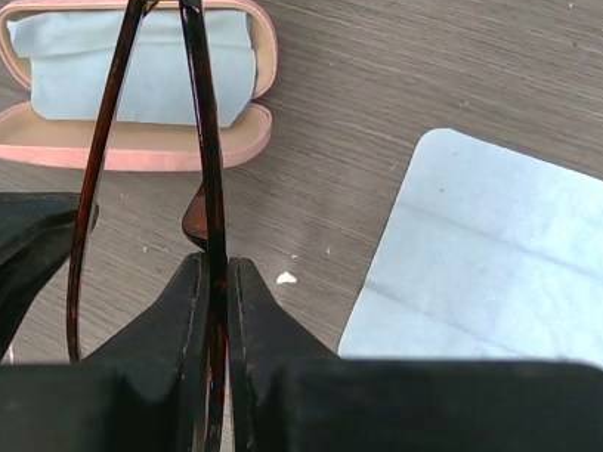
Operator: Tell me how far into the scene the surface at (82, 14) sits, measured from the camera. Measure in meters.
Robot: Roughly 0.291 meters from the viewpoint.
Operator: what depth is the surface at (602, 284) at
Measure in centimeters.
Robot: Looks like 29.9 centimeters.
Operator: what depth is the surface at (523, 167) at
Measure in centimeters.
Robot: It's about 30.5 centimeters away.
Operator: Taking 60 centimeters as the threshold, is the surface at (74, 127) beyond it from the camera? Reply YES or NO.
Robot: NO
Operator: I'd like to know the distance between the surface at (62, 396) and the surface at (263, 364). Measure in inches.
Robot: Roughly 1.9 inches.
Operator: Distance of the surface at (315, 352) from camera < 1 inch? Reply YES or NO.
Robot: NO
